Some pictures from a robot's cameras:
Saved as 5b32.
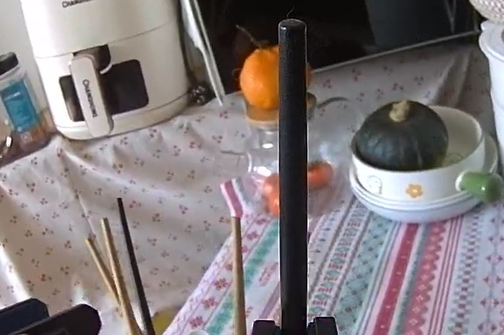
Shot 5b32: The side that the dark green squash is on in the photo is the right.
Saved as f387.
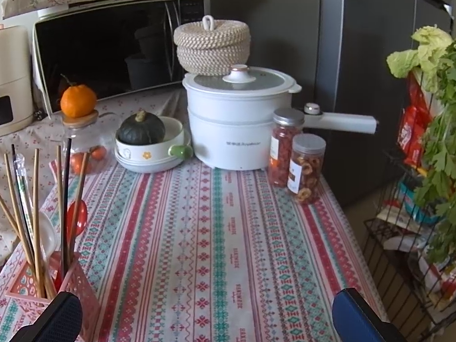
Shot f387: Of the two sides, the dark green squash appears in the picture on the left.
